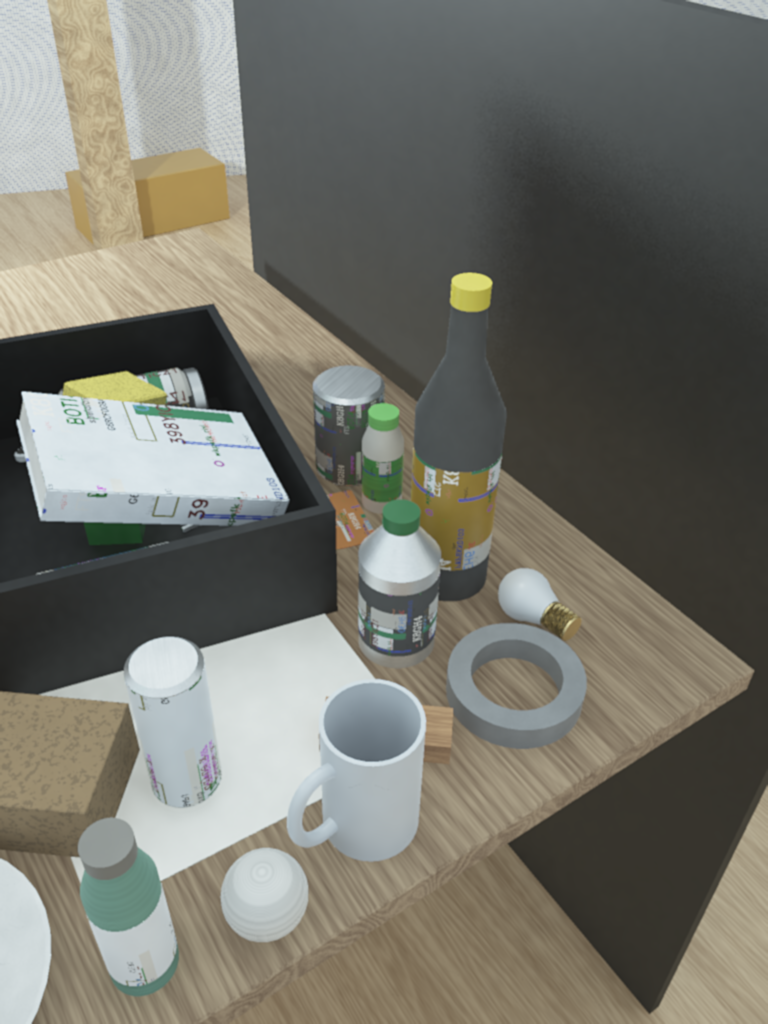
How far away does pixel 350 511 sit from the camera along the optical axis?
94.6 centimetres

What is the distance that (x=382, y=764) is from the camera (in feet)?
1.89

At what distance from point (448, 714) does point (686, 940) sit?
0.73m

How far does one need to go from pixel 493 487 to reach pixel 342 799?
0.30 metres

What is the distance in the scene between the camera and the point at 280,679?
2.530ft

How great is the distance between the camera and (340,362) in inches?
46.51

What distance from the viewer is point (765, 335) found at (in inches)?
30.75

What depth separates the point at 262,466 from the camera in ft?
2.67

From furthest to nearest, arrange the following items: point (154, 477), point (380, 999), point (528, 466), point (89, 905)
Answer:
point (380, 999) > point (528, 466) > point (154, 477) > point (89, 905)

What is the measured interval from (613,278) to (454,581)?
1.133 feet

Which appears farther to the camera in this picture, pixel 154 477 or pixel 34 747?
pixel 154 477

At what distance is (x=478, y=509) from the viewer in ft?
2.57

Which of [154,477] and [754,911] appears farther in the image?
[754,911]

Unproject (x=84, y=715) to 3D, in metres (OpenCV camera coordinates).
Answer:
(-0.219, 0.149, 0.666)

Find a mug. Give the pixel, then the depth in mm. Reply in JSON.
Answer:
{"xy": [360, 790], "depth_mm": 591}

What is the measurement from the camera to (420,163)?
3.630 ft

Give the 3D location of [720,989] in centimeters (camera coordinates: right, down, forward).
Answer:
(50.9, 72.2, 138.0)

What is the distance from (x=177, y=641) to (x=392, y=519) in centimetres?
19.0
